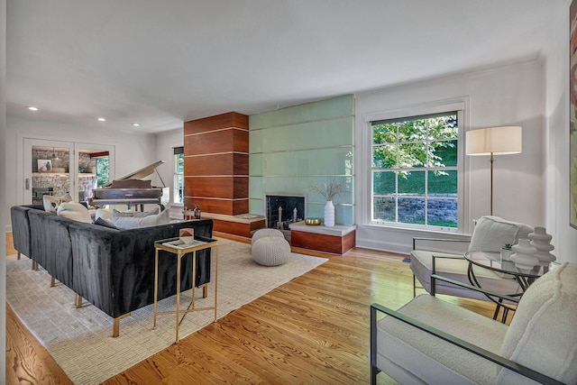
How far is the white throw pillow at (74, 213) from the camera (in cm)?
268.0
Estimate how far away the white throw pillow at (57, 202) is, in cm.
319.3
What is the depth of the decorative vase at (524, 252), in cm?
162.2
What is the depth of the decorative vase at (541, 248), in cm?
163.1
